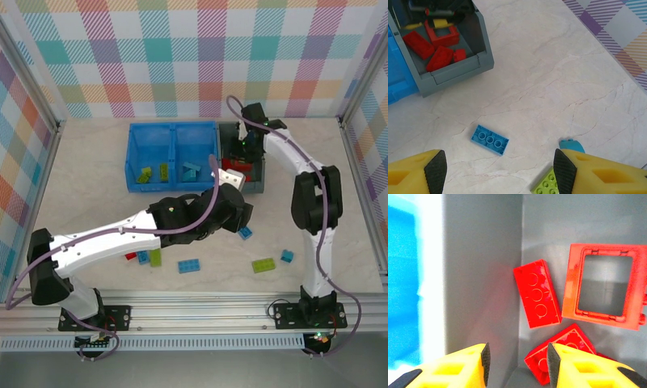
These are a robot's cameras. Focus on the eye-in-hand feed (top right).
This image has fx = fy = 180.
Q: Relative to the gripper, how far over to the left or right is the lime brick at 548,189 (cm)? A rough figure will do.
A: 9 cm to the right
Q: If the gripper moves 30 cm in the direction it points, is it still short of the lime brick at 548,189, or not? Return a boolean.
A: False
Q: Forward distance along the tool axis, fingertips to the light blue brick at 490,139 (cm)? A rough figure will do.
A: 19 cm
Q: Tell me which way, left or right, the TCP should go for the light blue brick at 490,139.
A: Left
